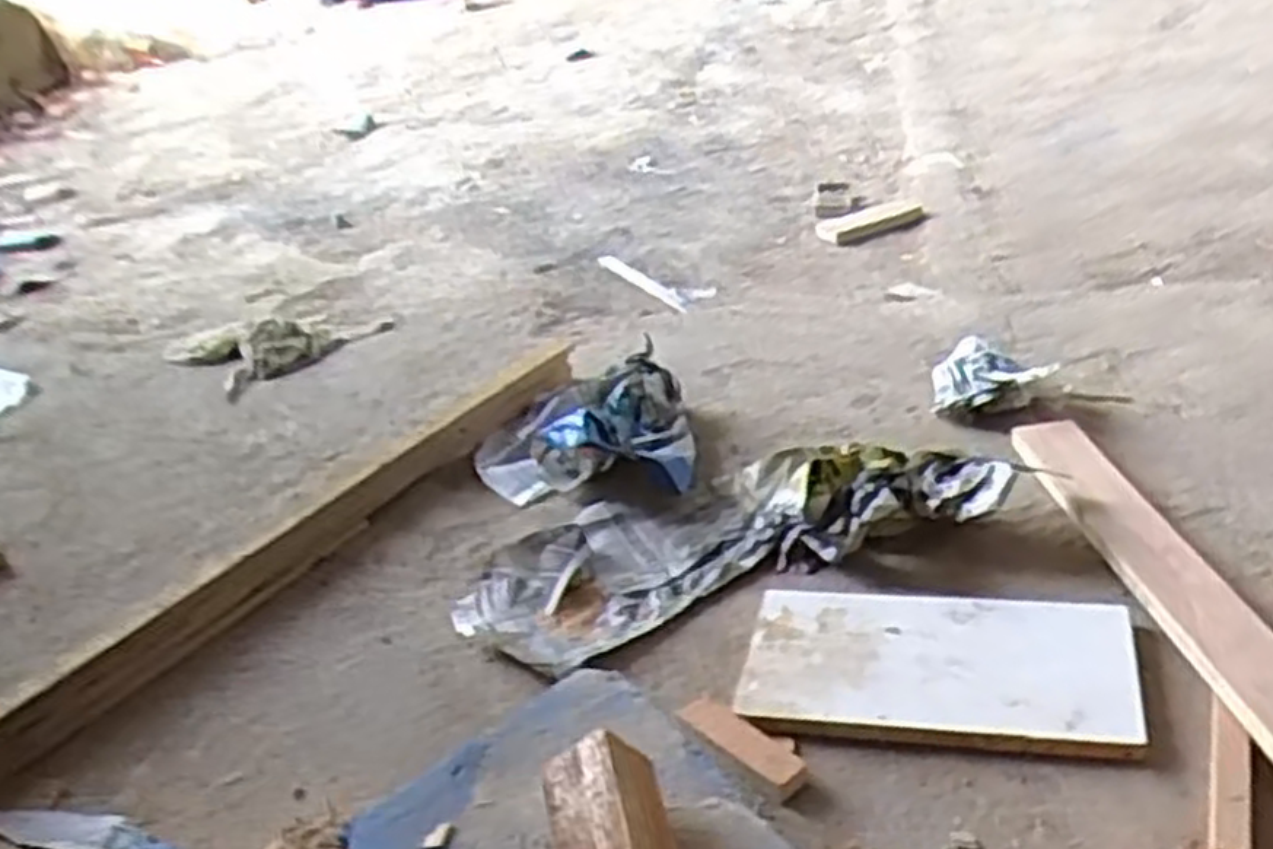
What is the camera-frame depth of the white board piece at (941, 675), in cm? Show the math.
Edge pixels: (742, 670), (1142, 688)
Real size across the view ≈ 28.7 cm
Size in pixels = √((1142 - 742)² + (688 - 670)²) = 400 px
Focal length ≈ 1100 px
Depth = focal length · real size / size in pixels = 1100 · 28.7 / 400 = 78.9 cm
